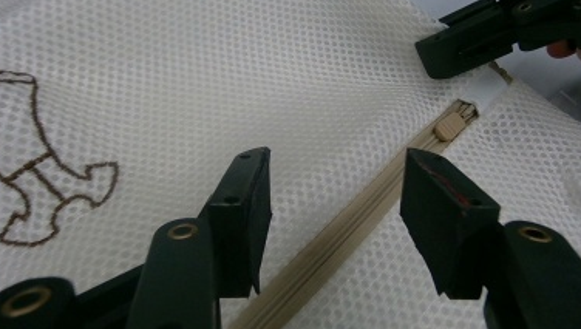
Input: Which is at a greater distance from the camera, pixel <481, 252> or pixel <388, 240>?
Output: Pixel <388, 240>
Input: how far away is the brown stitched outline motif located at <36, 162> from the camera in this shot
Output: 0.153 metres
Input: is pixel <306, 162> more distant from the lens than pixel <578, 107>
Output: No
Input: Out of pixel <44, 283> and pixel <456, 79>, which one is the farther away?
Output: Pixel <456, 79>
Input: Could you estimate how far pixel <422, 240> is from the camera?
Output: 0.088 metres
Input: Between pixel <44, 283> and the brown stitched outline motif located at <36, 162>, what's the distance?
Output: 0.116 metres
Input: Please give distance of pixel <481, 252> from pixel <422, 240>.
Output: 0.017 metres
